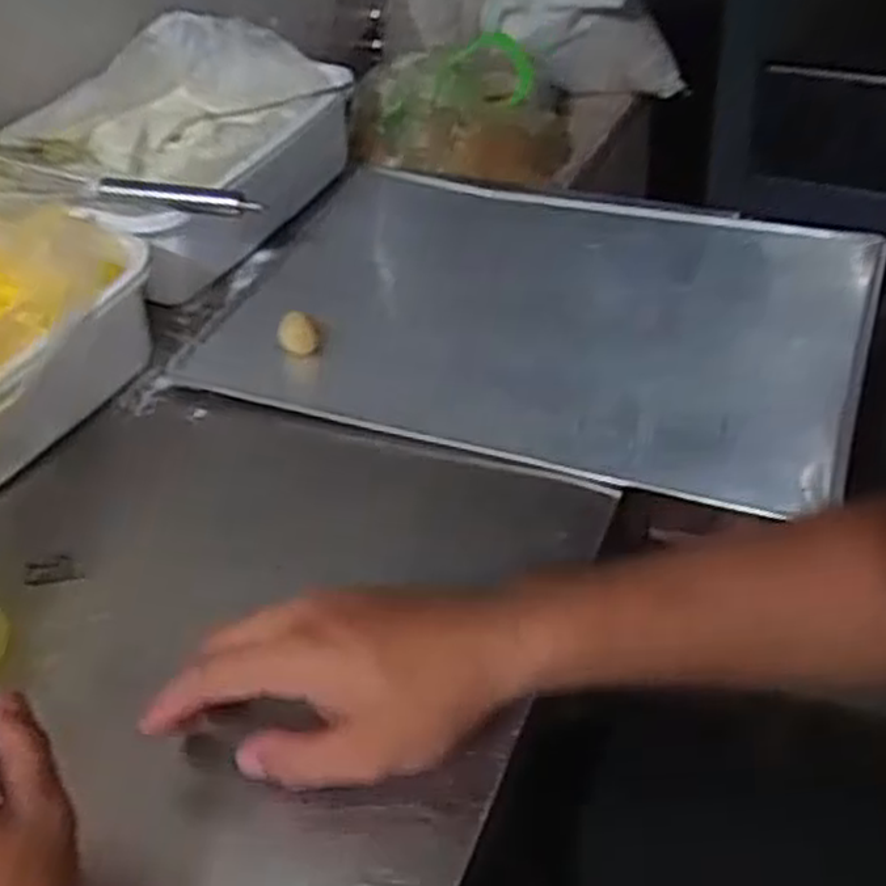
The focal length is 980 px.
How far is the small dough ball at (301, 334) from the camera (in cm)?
68.5
